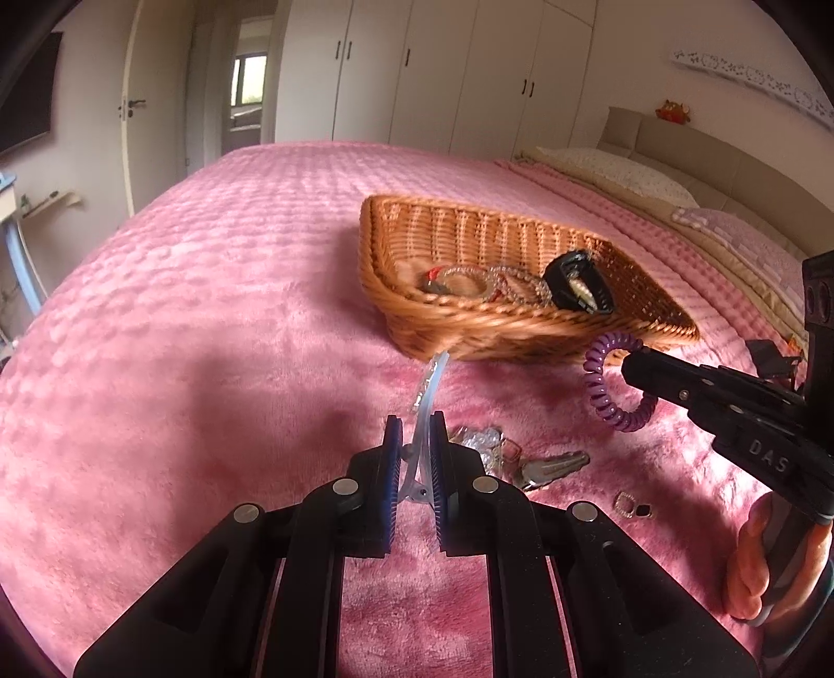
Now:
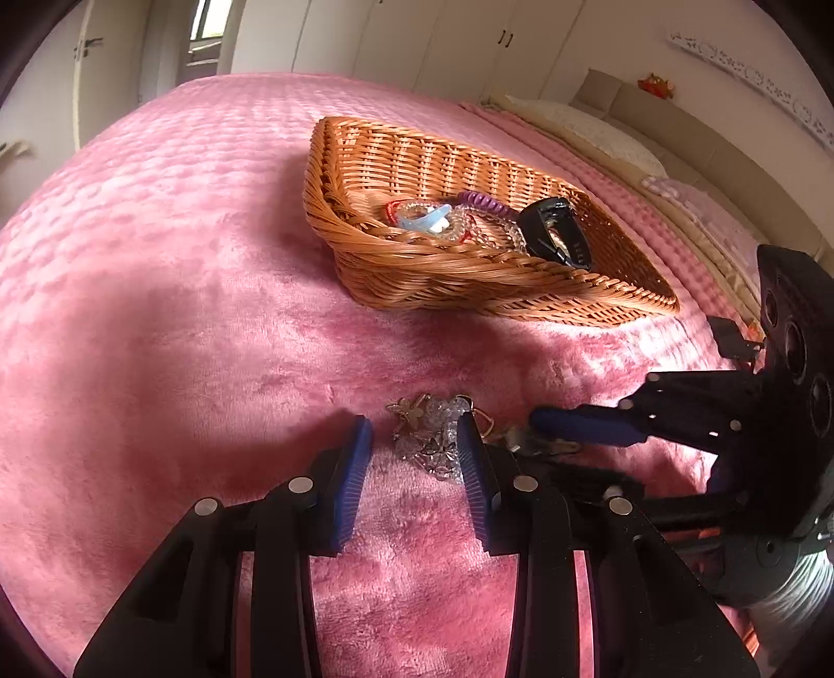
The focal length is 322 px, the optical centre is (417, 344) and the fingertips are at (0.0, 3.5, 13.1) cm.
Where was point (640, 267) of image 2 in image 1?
[662, 303]
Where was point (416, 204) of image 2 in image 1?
[454, 269]
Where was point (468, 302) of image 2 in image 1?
[498, 352]
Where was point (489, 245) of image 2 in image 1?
[517, 301]
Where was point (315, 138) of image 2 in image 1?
[363, 217]
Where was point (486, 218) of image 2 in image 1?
[516, 277]
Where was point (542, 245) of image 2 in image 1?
[564, 296]
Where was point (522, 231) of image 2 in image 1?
[548, 285]
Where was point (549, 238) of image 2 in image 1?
[571, 289]
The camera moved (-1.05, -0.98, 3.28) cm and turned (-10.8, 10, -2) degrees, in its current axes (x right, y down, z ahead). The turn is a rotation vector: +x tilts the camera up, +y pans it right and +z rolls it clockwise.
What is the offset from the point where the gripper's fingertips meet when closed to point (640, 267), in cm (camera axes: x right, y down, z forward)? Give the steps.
In image 1: (662, 303)
Lens distortion: too large to triangulate
Estimated depth ≈ 23.8 cm
Right of the camera ≈ 20.7 cm
Down from the camera ≈ -7.2 cm
From the fingertips = (right, down, depth) - fingertips = (20.7, -7.2, 23.8) - (0.0, 3.5, 13.1) = (20.7, -10.7, 10.7) cm
Would closing now pinch that exact spot? no
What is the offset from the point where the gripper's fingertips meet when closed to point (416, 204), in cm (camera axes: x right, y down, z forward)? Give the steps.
In image 1: (454, 269)
Lens distortion: small
With the camera's turn undone = (454, 269) rotated by (10.8, -10, 2) degrees = (402, 202)
Disparity in x = 402 - 416 = -14 px
Pixels from centre = 402 - 417 = -15 px
Depth = (focal length * move right - pixels from centre * move ahead) / disparity = (322 * (-1.05) - (-15) * 3.28) / (-14) = (-338.1 - (-49.2)) / (-14) = -288.9 / (-14) = 20.6 cm
Right of the camera ≈ 0.0 cm
Down from the camera ≈ -9.7 cm
From the fingertips = (right, down, depth) - fingertips = (0.0, -9.7, 20.6) - (0.0, 3.5, 13.1) = (0.0, -13.2, 7.5) cm
Would closing now pinch that exact spot? no
